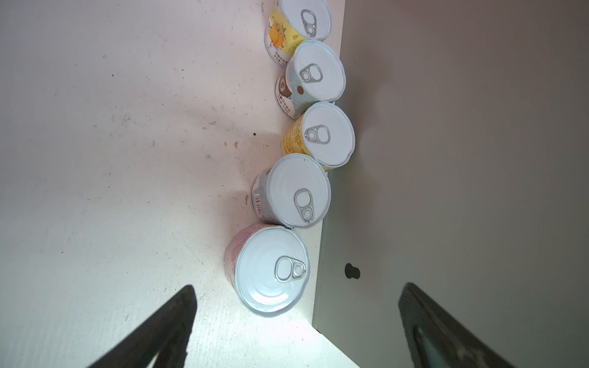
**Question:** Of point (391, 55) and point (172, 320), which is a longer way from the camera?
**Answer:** point (391, 55)

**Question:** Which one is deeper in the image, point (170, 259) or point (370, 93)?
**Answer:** point (370, 93)

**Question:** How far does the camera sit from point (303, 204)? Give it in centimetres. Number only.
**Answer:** 21.7

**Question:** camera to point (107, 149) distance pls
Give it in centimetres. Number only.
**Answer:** 19.8

